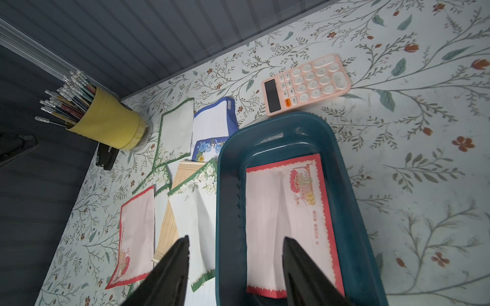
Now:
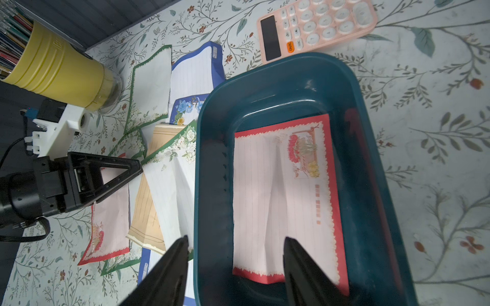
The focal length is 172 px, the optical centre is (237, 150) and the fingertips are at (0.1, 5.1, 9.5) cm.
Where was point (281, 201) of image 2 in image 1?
[286, 225]
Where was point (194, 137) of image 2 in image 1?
[213, 172]
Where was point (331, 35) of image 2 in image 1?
[318, 94]
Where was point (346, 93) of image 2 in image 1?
[327, 140]
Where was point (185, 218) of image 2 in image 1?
[205, 242]
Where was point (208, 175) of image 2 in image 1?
[226, 202]
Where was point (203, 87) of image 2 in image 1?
[220, 131]
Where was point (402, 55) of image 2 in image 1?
[372, 109]
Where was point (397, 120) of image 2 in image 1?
[373, 158]
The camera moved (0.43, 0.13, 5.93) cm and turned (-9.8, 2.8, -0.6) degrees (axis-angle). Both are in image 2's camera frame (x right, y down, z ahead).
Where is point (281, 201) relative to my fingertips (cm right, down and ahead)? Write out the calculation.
Same point in image 1: (286, 225)
Lens distortion: small
Without the rotation = (286, 225) rotated by (9.8, -2.8, 0.6) degrees = (274, 192)
Shift in y = 192 − 201 = -9 px, too small to triangulate
Depth ≈ 20.3 cm
Right of the camera ≈ 5.2 cm
Down from the camera ≈ 5.6 cm
Offset = (right, down, depth) − fingertips = (5.2, 5.6, 20.3) − (0.1, 5.1, 9.5) = (5.1, 0.5, 10.8) cm
Would the fingertips close on that exact spot? no
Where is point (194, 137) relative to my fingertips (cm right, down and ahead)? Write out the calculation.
Same point in image 1: (213, 172)
Lens distortion: small
Without the rotation = (213, 172) rotated by (9.8, -2.8, 0.6) degrees = (204, 142)
Shift in x = 204 − 194 = 10 px
Pixels from centre = 204 − 237 = -33 px
Depth = (focal length × move right − pixels from centre × move ahead) / shift = (172 × 0.43 − (-33) × 5.93) / 10 = (73.96 − (-195.69)) / 10 = 269.65 / 10 = 27.0 cm
Right of the camera = (x − centre x) × depth / focal length = (194 − 237) × 27.0 / 172 = -6.8 cm
Down from the camera = (y − centre y) × depth / focal length = (137 − 150) × 27.0 / 172 = -2.0 cm
Offset = (right, down, depth) − fingertips = (-6.8, -2.0, 27.0) − (0.1, 5.1, 9.5) = (-6.9, -7.1, 17.5) cm
Would the fingertips close on that exact spot? no
